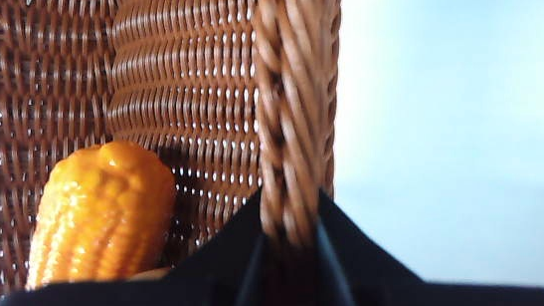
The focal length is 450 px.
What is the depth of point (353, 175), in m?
0.389
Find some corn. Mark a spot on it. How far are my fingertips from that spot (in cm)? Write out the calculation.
Where the fingertips would meet: pixel (292, 216), depth ≈ 12.3 cm
Corn: pixel (103, 214), depth ≈ 17.2 cm
Forward = object depth - fingertip depth = 17.2 - 12.3 = 4.9 cm
Right of the fingertips ≈ -7.2 cm
Down from the fingertips ≈ 1.1 cm
Total distance = √(forward² + right² + down²) = √(4.9² + (-7.2)² + 1.1²) = 8.8 cm
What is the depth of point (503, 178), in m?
0.324
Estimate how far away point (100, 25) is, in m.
0.248
